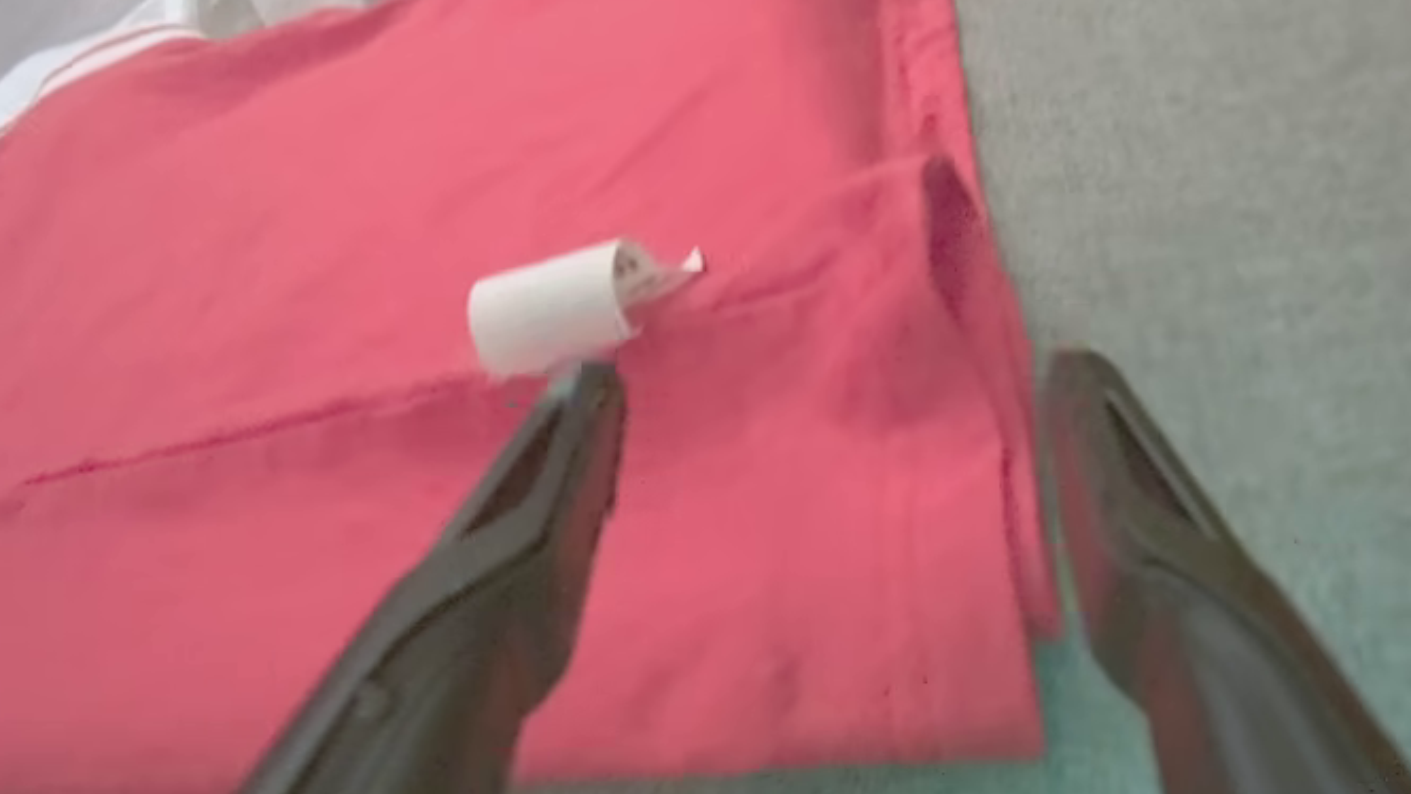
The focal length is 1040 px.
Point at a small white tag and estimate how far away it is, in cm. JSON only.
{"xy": [556, 302], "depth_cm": 15.3}
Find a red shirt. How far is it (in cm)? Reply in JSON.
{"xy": [310, 308], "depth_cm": 22.1}
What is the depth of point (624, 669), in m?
0.137
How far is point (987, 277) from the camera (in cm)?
16.2
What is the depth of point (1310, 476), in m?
0.140
